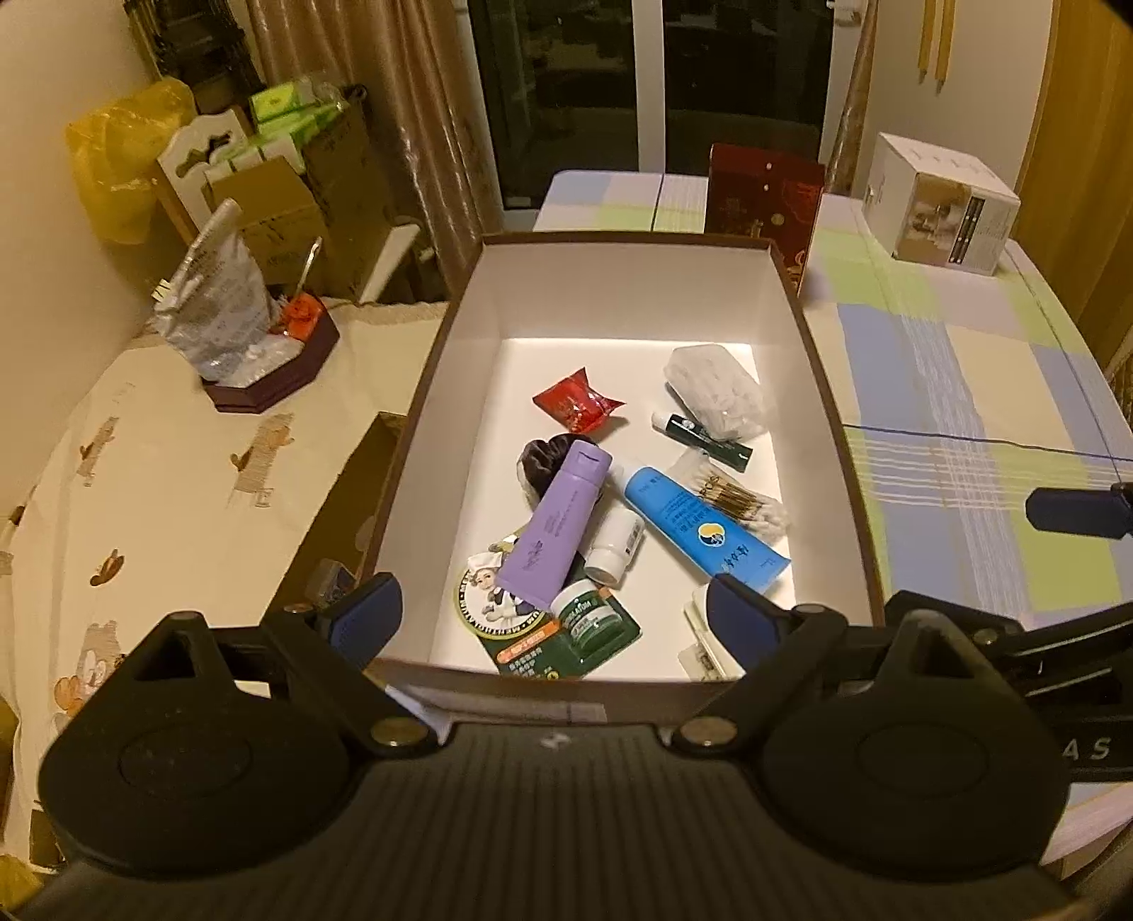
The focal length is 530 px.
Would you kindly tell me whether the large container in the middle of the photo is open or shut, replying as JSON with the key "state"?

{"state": "open"}

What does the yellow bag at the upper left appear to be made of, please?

Thin plastic

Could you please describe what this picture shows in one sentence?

A dark gripper is held in front of an open box containing tubes, small bottles, packets and other little items, with a cloth-covered table and a bed-like surface on either side in a room.

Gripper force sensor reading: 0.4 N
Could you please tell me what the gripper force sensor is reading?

The gripper force sensor is reading 0.4 N.

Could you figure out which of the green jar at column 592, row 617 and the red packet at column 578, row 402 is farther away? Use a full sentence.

Comparing the red packet at column 578, row 402 and the green jar at column 592, row 617, the more distant object is the red packet.

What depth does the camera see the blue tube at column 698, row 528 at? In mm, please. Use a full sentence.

The blue tube at column 698, row 528 sits 323 mm from the camera.

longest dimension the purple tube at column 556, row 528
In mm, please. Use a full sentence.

The longest measurement of the purple tube at column 556, row 528 is around 108 mm.

